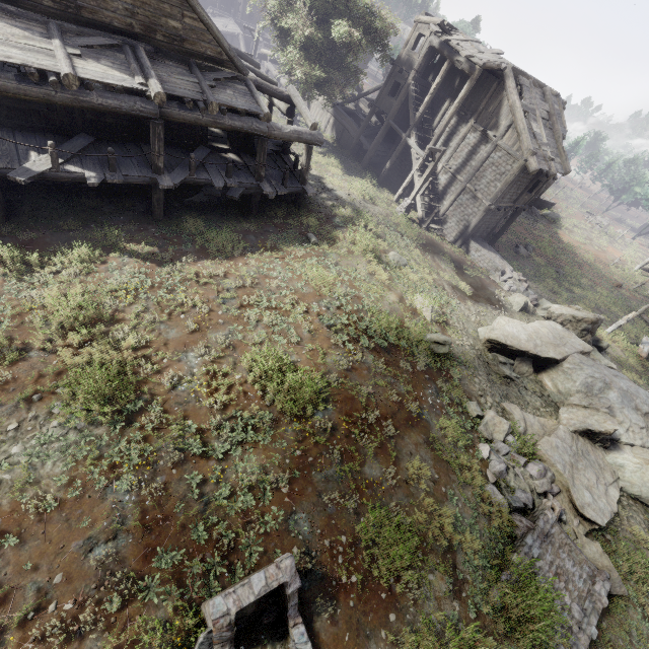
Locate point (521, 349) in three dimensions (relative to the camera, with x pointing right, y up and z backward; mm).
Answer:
(8600, -1083, -14148)

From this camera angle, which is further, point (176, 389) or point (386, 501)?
point (176, 389)

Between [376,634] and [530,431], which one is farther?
[530,431]

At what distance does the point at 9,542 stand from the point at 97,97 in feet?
37.0

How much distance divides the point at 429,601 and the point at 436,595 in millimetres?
217

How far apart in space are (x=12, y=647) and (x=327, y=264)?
12.5 meters

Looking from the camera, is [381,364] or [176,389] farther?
[381,364]

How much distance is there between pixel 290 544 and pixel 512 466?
23.8 feet

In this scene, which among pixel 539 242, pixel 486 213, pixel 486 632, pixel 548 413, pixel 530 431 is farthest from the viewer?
pixel 539 242

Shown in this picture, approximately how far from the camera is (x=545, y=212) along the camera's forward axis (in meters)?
43.7

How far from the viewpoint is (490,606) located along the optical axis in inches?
252

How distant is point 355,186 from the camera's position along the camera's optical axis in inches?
814

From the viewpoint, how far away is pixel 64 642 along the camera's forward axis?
4.70 meters

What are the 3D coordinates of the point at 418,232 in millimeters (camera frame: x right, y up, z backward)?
(6341, 6204, -21938)

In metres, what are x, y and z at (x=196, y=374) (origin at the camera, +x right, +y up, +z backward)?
(-3.40, -1.33, -8.60)

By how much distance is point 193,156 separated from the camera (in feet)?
40.4

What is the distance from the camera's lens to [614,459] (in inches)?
459

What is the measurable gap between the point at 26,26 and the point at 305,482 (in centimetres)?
1448

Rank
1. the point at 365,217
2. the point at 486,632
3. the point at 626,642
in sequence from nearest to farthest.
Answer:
the point at 486,632
the point at 626,642
the point at 365,217

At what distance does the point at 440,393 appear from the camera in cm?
1097

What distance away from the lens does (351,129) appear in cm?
2770

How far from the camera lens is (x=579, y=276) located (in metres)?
29.6

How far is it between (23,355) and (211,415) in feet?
15.1
